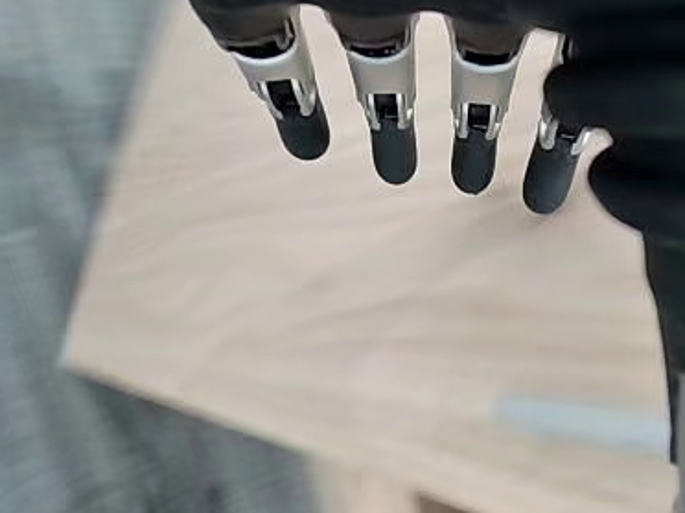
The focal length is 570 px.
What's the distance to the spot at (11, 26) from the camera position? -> About 639 millimetres from the camera.
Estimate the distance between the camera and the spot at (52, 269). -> I'd estimate 636 millimetres.
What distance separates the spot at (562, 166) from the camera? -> Around 150 millimetres.
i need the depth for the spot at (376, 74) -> Maybe 157 millimetres.
